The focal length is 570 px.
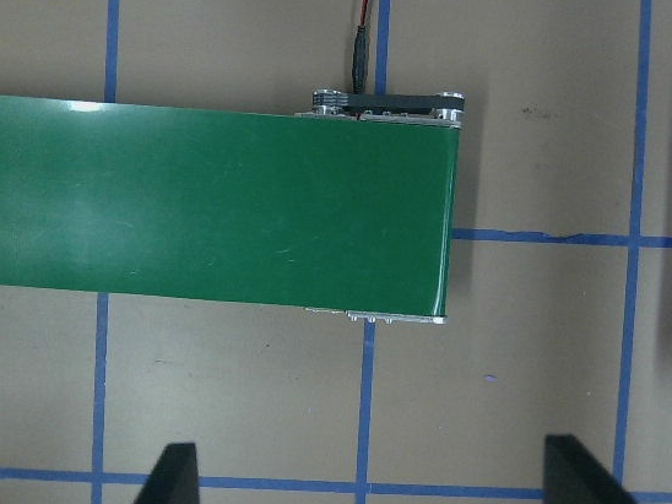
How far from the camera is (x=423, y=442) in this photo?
532 mm

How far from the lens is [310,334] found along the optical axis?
0.522 metres

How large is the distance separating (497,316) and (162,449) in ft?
1.091

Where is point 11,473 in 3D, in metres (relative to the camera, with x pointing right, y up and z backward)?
(-0.302, -0.206, -0.525)

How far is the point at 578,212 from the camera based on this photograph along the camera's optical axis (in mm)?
521

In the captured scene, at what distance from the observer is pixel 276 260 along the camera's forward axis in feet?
1.460

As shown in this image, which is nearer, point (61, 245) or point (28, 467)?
point (61, 245)

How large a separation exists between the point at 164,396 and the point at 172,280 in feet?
0.460

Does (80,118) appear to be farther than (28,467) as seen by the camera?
No

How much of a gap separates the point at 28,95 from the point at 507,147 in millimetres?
433

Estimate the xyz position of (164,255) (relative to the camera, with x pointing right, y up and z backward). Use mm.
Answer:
(-134, -3, -442)

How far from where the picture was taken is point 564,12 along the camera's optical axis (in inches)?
19.96

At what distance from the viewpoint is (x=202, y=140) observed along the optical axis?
1.440ft

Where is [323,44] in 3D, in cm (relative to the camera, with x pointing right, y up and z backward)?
(-1.2, 18.6, -50.3)

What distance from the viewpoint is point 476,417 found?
0.532m

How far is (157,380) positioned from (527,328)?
34.4cm

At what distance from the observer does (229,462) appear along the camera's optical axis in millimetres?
529

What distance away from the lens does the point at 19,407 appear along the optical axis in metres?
0.520

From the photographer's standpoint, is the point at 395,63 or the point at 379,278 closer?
the point at 379,278

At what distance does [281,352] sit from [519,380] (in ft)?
0.727

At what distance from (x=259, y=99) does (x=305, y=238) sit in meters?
0.147
